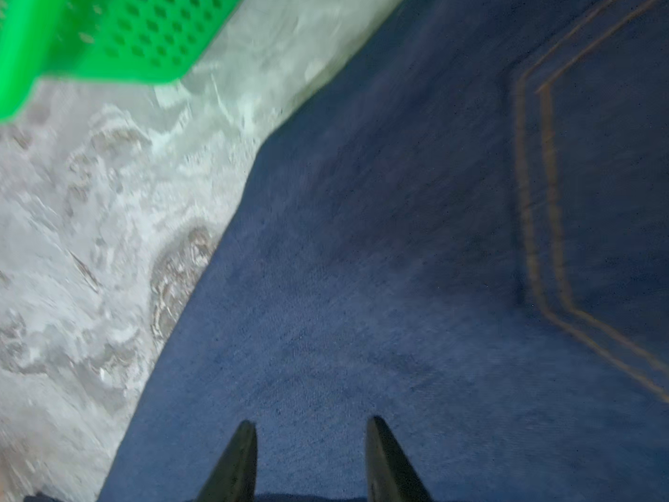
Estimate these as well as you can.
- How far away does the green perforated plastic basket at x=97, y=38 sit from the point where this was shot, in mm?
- 123 mm
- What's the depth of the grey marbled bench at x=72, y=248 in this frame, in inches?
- 11.0 in
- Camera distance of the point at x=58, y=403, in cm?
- 34.0 cm
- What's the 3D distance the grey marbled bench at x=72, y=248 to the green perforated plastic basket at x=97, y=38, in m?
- 0.231 m
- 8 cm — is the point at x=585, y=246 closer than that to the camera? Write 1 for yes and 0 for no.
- 0
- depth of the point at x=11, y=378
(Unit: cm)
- 40.5 cm
